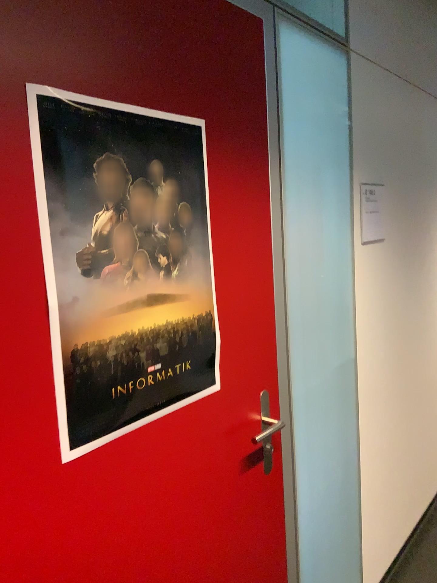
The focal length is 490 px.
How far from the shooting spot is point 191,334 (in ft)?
3.49

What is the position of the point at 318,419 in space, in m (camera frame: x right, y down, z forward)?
(0.33, 0.44, 1.59)

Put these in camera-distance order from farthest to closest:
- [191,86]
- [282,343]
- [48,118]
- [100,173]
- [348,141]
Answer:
[348,141] → [282,343] → [191,86] → [100,173] → [48,118]

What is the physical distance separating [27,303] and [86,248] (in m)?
0.14

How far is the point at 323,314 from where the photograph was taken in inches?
63.2

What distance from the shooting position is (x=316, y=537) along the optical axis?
5.30ft

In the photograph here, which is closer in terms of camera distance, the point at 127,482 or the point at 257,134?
the point at 127,482

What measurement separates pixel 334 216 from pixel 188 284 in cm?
78

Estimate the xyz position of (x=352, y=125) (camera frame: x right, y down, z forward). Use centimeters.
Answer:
(48, -56, 171)

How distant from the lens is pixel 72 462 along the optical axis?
851mm

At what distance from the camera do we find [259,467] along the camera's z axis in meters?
1.31

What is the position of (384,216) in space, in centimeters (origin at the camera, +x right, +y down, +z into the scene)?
(71, -29, 207)

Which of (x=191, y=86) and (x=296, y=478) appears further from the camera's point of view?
(x=296, y=478)

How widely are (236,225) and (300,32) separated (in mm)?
665

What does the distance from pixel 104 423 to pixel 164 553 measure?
1.18 ft

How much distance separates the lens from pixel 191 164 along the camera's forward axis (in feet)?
3.46

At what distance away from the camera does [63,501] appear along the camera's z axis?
2.75 feet

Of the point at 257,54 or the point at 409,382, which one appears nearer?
the point at 257,54

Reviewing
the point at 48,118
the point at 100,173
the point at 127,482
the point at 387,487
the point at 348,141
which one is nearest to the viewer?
the point at 48,118

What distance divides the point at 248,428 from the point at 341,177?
36.0 inches

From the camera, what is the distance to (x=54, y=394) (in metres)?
0.81

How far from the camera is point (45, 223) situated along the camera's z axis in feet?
2.58

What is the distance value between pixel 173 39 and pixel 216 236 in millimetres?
427
